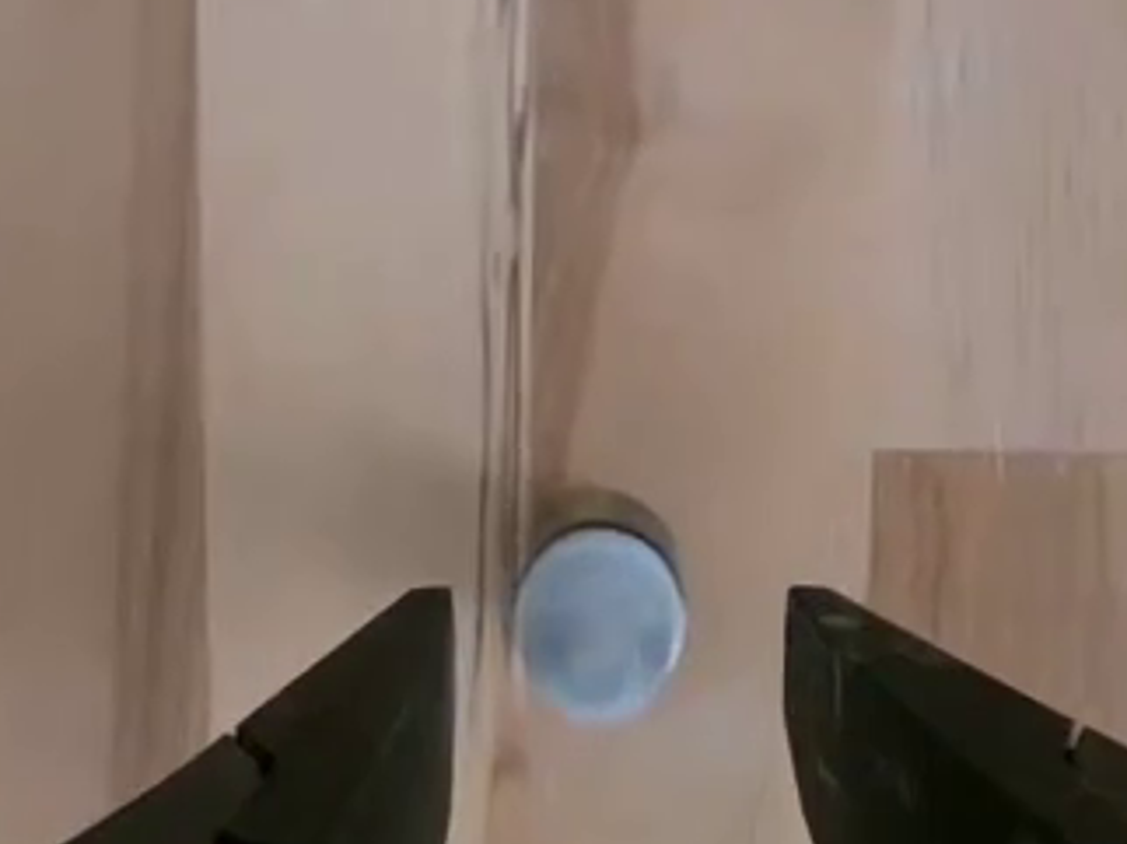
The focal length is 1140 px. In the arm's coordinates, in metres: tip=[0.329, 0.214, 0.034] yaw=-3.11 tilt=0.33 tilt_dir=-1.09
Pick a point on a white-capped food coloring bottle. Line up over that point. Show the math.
White-capped food coloring bottle: pixel (600, 611)
Where the gripper would land: (629, 621)
Gap right in the image ≈ -0.003 m
Gap up in the image ≈ 0.001 m
Image right, in the arm's axes = (cos(yaw), sin(yaw)) = (cos(-3.11), sin(-3.11)) = (-1.000, -0.032)
Image up, in the arm's axes = (-sin(yaw), cos(yaw)) = (0.032, -1.000)
Move = gap right × image right + gap up × image up = -0.003 × (-1.000, -0.032) + 0.001 × (0.032, -1.000) = (0.003, -0.001) m
New position = tip + move = (0.329, 0.214) + (0.003, -0.001) = (0.332, 0.213) m
Distance to move = √(0.003² + (-0.001)²) = 0.003 m
Already lined up (within 0.02 m)? 0.003 < 0.02, so yes
